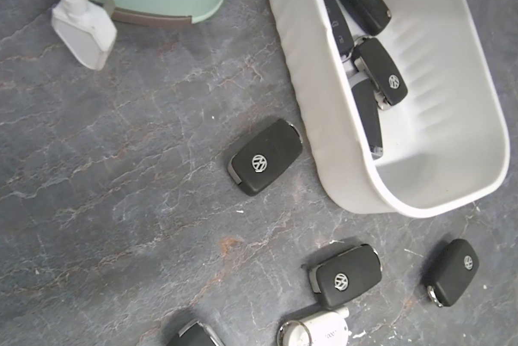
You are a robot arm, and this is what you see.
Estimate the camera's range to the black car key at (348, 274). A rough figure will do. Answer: 9 inches.
